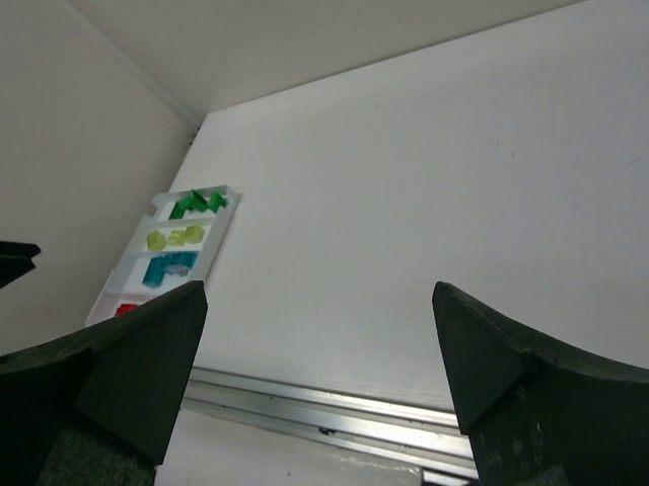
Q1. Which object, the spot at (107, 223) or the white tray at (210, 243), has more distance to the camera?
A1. spot at (107, 223)

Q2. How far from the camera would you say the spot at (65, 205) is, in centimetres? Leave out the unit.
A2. 87.6

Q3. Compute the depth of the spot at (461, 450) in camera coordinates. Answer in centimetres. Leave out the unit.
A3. 43.5

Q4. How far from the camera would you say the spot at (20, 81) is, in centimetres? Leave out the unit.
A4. 82.1

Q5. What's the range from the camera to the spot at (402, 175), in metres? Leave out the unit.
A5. 0.677

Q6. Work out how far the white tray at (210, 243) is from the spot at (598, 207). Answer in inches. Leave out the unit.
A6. 25.7

